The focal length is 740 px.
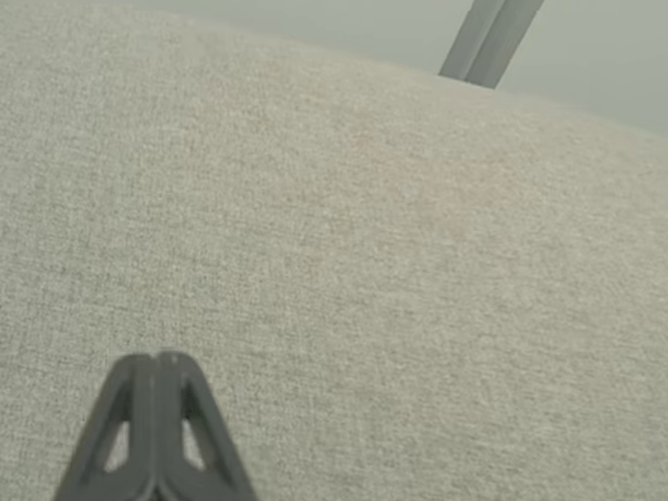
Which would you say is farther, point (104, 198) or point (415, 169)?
point (415, 169)

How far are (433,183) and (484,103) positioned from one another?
0.12 m

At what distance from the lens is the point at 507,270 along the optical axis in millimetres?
287

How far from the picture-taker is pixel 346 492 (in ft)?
0.60

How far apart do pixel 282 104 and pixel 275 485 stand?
201mm

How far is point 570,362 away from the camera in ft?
0.84

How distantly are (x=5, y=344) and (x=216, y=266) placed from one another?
0.07 metres

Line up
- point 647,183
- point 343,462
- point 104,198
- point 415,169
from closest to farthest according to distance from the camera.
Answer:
point 343,462 < point 104,198 < point 415,169 < point 647,183

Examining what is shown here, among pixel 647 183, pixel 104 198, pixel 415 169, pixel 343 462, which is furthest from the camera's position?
pixel 647 183

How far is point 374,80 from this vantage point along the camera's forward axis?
0.40 metres

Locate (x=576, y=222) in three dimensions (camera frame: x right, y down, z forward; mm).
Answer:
(96, -10, 337)

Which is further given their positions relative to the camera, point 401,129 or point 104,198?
point 401,129

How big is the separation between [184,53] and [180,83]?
3.3cm

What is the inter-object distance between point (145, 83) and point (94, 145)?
0.206 ft

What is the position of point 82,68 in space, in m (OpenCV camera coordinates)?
(-0.105, -0.079, 0.309)

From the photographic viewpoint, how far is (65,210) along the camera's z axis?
0.745 feet

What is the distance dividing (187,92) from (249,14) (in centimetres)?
43.5

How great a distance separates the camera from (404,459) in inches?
7.84

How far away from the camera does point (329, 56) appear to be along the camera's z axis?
410 mm

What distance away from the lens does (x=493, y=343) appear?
9.88 inches

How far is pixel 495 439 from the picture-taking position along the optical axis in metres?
0.22

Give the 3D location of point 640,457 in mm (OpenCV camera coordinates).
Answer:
(86, 60, 233)

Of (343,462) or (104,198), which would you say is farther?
(104,198)
